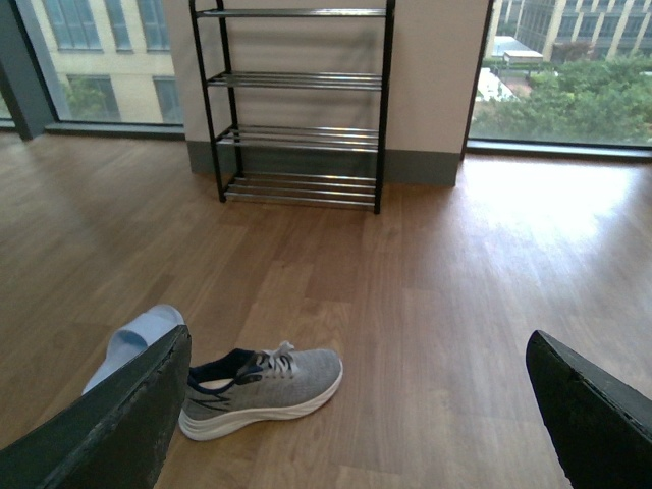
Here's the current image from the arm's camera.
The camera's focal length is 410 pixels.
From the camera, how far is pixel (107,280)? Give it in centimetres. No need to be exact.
90
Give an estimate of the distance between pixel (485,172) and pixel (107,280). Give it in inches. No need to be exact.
49
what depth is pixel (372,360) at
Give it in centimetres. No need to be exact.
72
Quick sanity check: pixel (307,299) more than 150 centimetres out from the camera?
Nope.
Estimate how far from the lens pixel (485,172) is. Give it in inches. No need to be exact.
57
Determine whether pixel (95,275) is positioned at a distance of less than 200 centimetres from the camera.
Yep.
